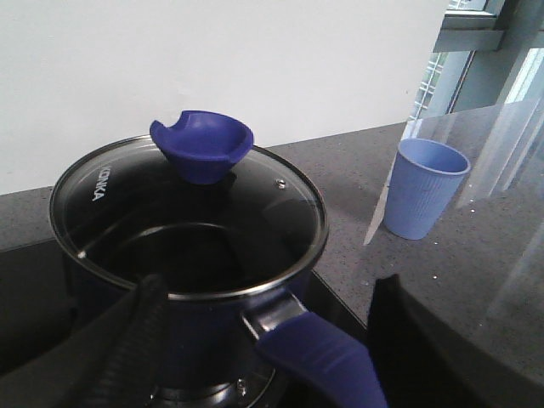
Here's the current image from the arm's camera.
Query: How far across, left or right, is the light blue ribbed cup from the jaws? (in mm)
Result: 165 to the right
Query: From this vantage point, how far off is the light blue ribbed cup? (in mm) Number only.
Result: 480
